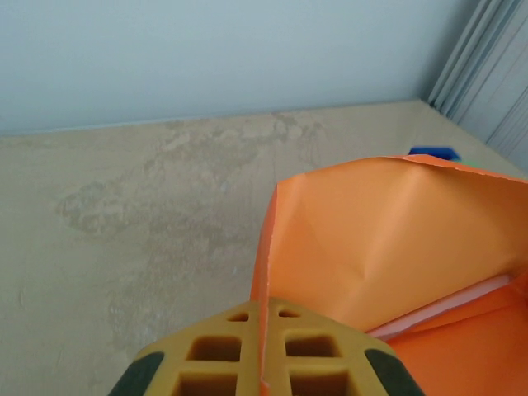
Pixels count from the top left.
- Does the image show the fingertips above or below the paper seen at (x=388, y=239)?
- below
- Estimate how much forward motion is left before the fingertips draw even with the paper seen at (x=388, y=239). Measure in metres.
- 0.020 m
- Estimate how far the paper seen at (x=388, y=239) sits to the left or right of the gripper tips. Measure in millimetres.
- right by 41 mm
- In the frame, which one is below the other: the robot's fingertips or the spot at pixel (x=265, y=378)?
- the spot at pixel (x=265, y=378)
